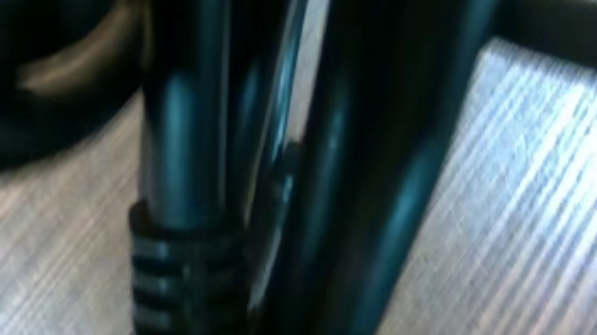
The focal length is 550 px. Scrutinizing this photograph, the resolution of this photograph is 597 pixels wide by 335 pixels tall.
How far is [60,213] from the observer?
14.3 centimetres

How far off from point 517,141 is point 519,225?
25 mm

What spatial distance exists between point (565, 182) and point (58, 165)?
15.2cm

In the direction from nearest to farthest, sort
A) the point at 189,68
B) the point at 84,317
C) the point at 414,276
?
the point at 189,68, the point at 84,317, the point at 414,276

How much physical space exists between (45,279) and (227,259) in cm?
9.5

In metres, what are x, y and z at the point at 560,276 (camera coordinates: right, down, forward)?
(0.077, 0.032, 0.180)

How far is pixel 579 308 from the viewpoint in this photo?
18.1cm

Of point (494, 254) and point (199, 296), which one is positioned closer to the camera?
point (199, 296)

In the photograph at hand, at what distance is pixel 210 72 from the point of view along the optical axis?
6.5 cm

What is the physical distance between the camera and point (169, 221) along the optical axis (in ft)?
0.216

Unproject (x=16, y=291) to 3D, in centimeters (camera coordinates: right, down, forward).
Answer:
(-7.4, 3.3, 13.9)

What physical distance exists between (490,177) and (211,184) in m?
0.130

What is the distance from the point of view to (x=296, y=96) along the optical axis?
0.531ft

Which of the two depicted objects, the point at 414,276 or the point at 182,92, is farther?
the point at 414,276

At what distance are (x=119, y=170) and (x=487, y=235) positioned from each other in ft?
0.360

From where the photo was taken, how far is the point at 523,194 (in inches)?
7.08

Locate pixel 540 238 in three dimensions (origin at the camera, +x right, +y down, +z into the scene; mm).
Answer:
(72, 21, 180)

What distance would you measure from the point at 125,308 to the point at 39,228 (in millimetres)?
31

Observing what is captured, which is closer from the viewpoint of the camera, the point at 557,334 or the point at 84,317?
the point at 84,317

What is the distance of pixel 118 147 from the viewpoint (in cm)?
14.9

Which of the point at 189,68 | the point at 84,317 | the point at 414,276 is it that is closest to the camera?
the point at 189,68

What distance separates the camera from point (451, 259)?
17.2cm

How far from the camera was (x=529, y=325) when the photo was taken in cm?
17.6
